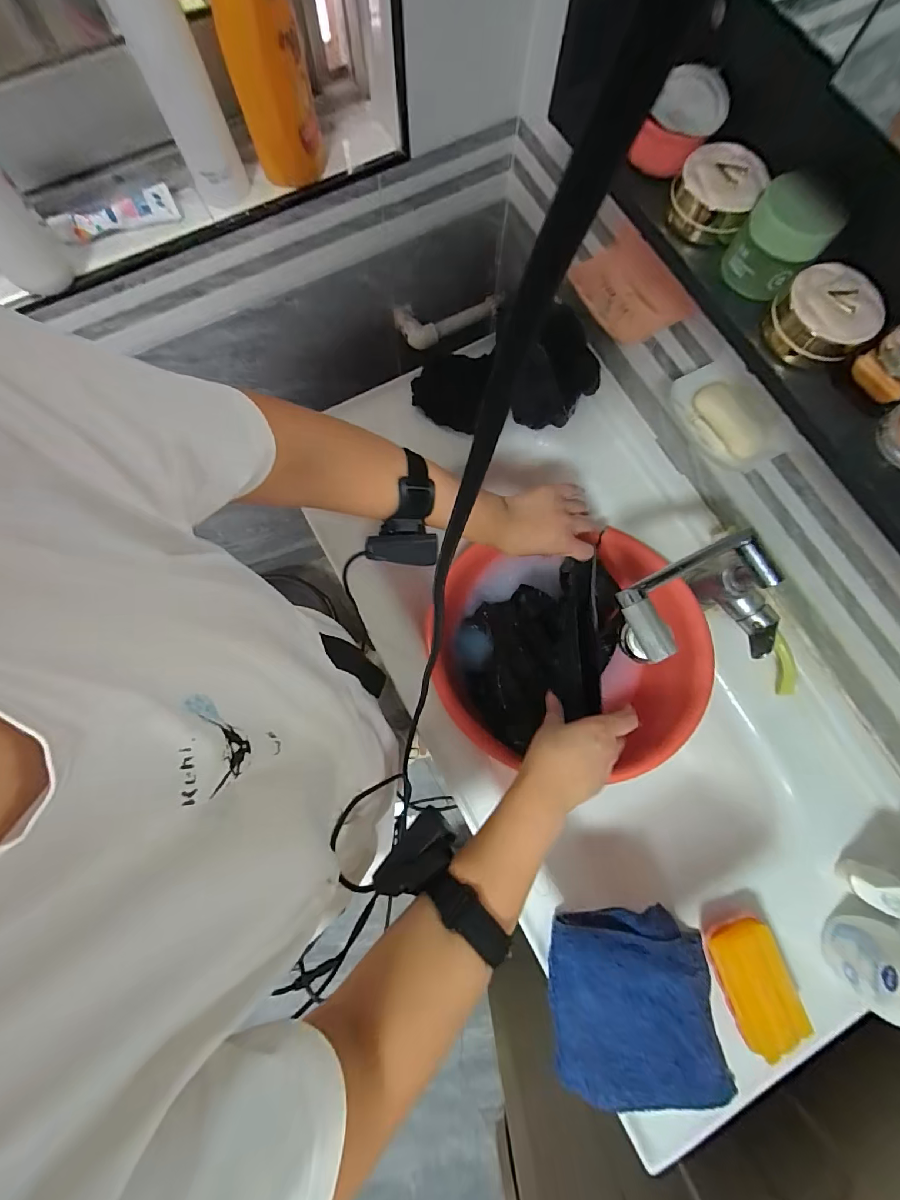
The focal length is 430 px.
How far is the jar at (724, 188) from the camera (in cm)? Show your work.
Endpoints: (744, 146), (682, 240)
Physical size: about 9.8 cm
Apparent size = sqrt((744 - 682)^2 + (240 - 146)^2) = 113 px
Distance from the camera = focal length * physical size / apparent size = 430 * 9.8 / 113 = 37.3 cm
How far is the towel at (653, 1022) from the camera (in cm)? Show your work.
Endpoints: (658, 904), (657, 1111)
Physical size: about 23.8 cm
Apparent size = sqrt((658 - 657)^2 + (1111 - 904)^2) = 207 px
Distance from the camera = focal length * physical size / apparent size = 430 * 23.8 / 207 = 49.4 cm
